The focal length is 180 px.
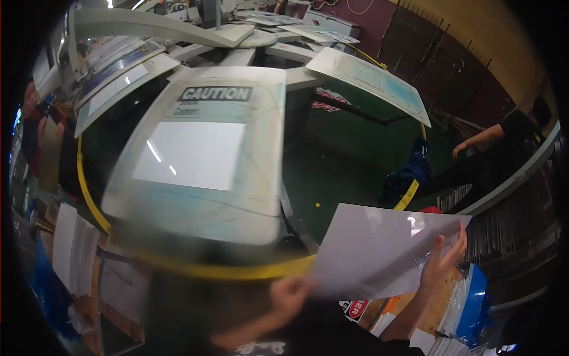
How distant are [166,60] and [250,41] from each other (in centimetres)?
61.7

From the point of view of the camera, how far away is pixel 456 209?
1192 millimetres

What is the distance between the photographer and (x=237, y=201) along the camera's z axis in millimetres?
440

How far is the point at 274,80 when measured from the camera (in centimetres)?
74.2

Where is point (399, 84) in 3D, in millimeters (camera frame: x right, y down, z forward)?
(840, -730, 1043)

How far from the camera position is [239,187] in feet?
1.520

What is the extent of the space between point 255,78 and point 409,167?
0.907 metres

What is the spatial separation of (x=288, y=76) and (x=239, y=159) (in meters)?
0.616

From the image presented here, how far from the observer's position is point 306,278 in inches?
10.10

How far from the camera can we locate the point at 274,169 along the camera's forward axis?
507 millimetres

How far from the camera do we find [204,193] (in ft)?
1.379

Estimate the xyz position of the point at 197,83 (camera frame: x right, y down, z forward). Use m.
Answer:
(-0.429, -0.463, 0.695)

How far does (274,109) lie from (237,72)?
14.35 inches

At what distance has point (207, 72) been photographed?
2.510 feet

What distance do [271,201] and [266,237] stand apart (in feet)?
0.315

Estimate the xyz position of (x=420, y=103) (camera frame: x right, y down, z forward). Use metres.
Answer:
(0.934, -0.548, 0.950)

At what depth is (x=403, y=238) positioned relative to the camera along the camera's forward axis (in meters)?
0.241
